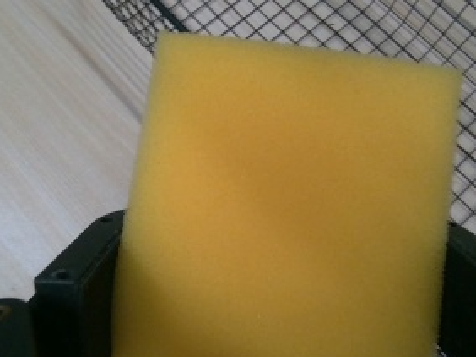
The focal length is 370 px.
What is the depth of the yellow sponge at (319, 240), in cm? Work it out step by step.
Real span ≈ 6.3 cm
Edges: (126, 217), (444, 255)
Span in pixels = √((444 − 126)² + (255 − 217)²) = 320 px
Distance from the camera = focal length × real span ÷ span in pixels = 370 × 6.3 ÷ 320 = 7.3 cm
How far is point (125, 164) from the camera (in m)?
0.229
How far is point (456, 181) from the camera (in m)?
0.227
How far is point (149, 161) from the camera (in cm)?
7.1
